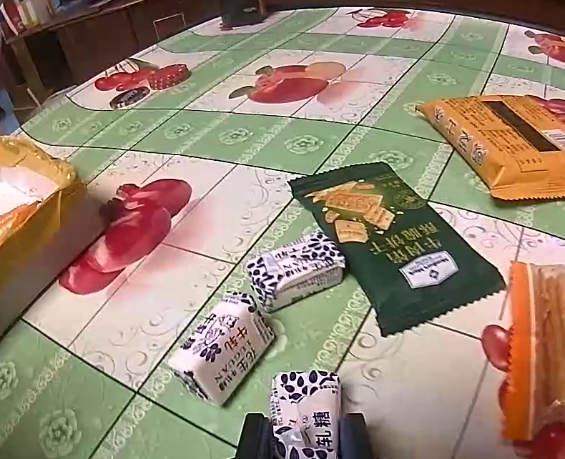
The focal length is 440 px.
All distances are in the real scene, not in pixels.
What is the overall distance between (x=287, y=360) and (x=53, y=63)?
2144 mm

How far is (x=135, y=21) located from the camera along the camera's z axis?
1272 mm

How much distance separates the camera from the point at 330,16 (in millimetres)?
478

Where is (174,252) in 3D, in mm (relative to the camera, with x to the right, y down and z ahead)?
(-49, 10, 197)

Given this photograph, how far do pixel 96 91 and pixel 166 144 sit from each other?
0.598ft

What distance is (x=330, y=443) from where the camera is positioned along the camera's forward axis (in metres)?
0.107

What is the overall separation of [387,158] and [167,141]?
0.145m

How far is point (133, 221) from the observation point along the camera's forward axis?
0.222 m

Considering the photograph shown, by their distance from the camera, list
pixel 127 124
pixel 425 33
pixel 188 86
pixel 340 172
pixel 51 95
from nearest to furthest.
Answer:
pixel 340 172
pixel 127 124
pixel 188 86
pixel 425 33
pixel 51 95

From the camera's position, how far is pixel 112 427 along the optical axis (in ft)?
0.439

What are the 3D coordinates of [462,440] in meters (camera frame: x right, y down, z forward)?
(0.053, 0.060, 0.111)

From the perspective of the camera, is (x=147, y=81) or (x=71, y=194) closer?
(x=71, y=194)

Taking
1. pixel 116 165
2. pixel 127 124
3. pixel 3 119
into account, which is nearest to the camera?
pixel 116 165

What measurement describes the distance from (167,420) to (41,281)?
0.346ft

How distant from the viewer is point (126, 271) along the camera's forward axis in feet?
0.635

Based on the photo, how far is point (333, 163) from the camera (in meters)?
0.230

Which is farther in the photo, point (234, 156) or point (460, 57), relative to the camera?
point (460, 57)

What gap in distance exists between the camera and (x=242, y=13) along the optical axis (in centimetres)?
49.9

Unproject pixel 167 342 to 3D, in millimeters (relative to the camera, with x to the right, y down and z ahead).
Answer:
(-44, 41, 158)

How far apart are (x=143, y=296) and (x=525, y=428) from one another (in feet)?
0.500

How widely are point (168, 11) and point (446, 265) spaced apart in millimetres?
1408

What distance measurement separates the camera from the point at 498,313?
142mm

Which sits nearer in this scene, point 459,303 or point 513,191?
point 459,303
